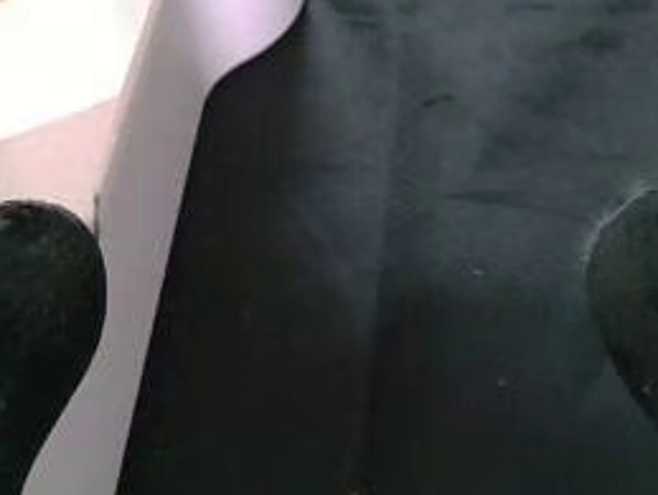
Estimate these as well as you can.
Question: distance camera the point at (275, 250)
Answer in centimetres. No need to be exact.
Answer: 21 centimetres

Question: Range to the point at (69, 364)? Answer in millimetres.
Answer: 91 millimetres

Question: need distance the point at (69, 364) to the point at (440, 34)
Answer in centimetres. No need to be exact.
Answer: 17 centimetres

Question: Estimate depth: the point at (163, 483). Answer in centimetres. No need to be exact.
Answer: 18 centimetres

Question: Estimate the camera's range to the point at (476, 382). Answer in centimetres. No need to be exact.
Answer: 18 centimetres

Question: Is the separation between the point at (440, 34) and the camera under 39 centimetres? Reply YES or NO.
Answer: YES

